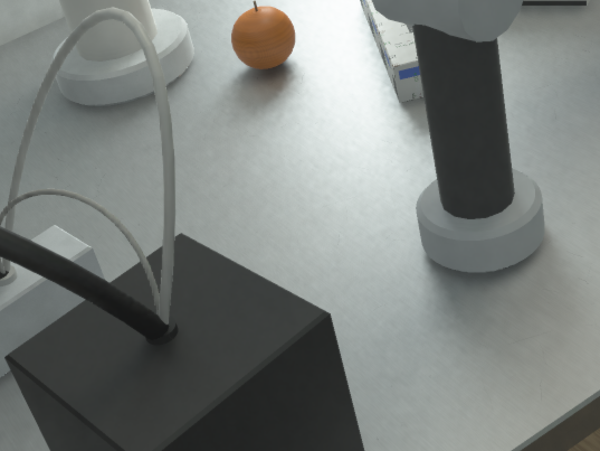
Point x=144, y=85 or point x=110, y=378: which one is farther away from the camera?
Point x=144, y=85 is more distant.
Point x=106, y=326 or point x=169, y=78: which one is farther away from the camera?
Point x=169, y=78 is more distant.
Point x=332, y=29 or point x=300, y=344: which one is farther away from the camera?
Point x=332, y=29 is more distant.
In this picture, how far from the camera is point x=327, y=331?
Looks like 0.578 metres.
